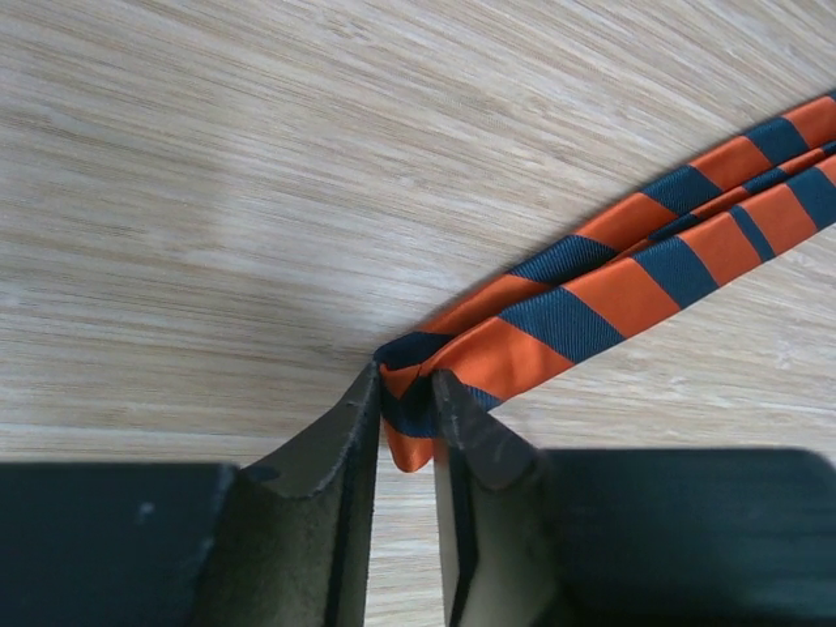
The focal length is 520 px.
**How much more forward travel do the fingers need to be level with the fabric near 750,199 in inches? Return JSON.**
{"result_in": 3.4}

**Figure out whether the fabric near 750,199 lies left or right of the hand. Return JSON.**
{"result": "right"}

